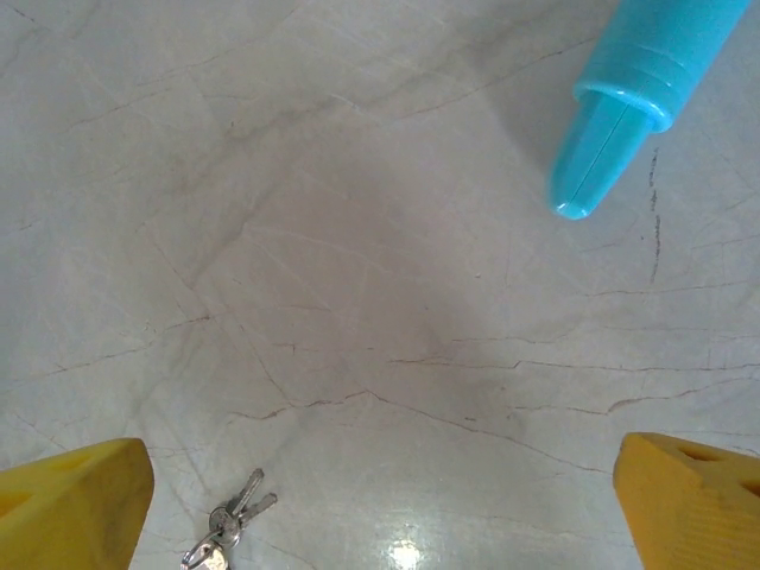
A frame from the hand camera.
How far away is the thin silver key at pixel 226,531 from the hand's fingertips (inches)? 6.2
